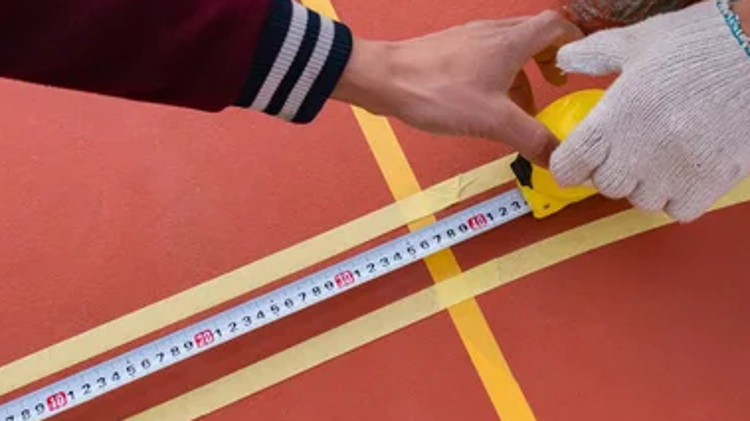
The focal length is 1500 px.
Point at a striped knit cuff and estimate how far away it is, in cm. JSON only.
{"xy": [295, 62], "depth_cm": 88.4}
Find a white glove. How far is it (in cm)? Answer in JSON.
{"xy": [673, 111], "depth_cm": 95.8}
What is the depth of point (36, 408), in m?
1.10
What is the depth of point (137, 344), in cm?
112.1
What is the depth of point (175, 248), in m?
1.15
